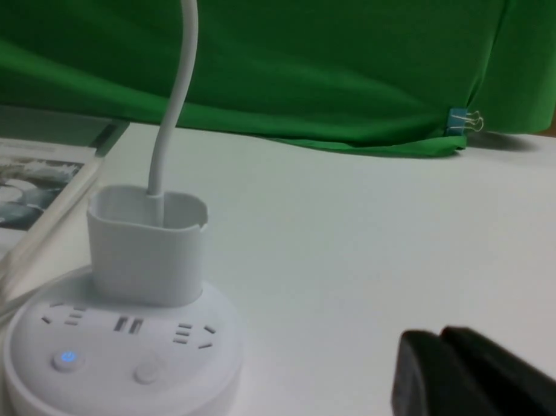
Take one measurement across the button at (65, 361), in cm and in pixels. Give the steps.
True size ≈ 1.5 cm
Opposite edges: (52, 361), (84, 361)
Size in pixels = 84 - 52 = 32 px
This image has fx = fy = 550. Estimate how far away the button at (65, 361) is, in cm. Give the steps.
Distance from the camera = focal length · true size / size in pixels = 550 · 1.5 / 32 = 25.8 cm
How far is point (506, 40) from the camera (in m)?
0.55
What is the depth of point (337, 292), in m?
0.40
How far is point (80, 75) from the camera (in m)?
0.61
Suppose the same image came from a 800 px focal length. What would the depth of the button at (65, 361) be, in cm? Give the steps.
Distance from the camera = focal length · true size / size in pixels = 800 · 1.5 / 32 = 37.5 cm
